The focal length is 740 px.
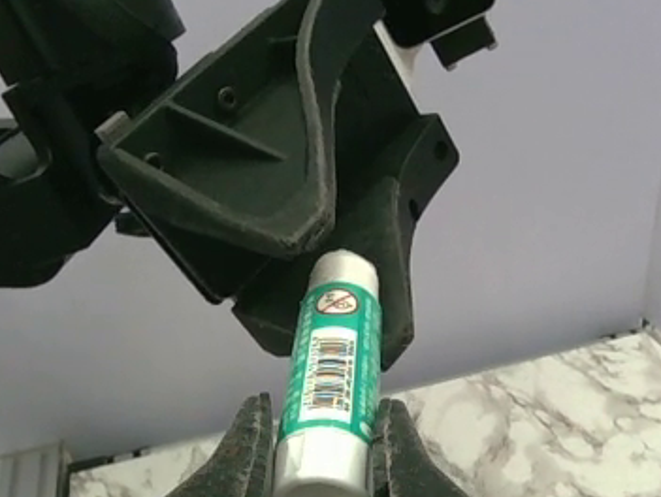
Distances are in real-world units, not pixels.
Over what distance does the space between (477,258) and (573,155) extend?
15.9cm

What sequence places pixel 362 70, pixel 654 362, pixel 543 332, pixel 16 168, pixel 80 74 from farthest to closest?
pixel 543 332 → pixel 654 362 → pixel 16 168 → pixel 80 74 → pixel 362 70

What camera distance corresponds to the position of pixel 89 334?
0.78 meters

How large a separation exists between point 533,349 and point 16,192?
2.506ft

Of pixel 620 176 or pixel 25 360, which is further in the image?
pixel 620 176

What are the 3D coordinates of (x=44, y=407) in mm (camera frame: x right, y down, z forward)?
(-314, 175, 810)

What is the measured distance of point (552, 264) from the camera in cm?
89.6

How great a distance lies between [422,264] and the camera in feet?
2.79

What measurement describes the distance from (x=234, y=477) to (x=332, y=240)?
5.06 inches

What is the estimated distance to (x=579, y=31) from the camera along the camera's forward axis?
77.9cm

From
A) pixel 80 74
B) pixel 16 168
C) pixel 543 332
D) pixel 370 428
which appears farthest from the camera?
pixel 543 332

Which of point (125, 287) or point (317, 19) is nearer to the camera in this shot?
point (317, 19)

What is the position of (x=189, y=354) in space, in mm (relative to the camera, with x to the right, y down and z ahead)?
(-156, 119, 821)

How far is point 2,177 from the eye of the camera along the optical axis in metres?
0.31

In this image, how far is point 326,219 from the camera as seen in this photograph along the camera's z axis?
0.532ft

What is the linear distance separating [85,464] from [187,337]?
0.628 feet

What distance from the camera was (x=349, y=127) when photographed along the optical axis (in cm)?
25.6

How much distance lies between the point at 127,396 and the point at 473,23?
0.66 m

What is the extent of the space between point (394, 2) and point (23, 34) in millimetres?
137

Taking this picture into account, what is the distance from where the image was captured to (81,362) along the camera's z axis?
0.80 metres

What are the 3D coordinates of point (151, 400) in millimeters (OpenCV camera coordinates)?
(-203, 173, 836)

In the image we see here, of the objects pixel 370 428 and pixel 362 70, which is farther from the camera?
pixel 362 70

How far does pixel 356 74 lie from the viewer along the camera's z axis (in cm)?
25.7
